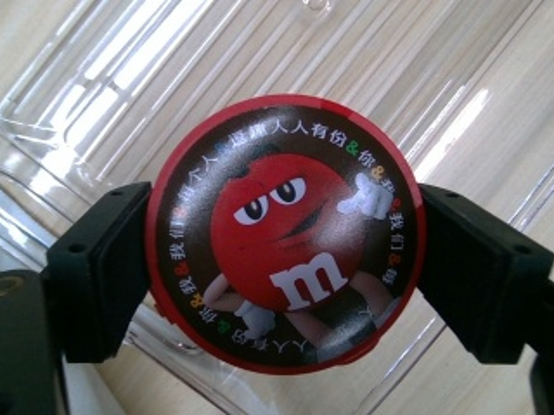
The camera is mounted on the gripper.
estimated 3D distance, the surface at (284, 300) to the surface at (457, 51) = 15.1 centimetres
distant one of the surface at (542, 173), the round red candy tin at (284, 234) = the surface at (542, 173)
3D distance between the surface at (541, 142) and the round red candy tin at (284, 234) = 15.9 centimetres
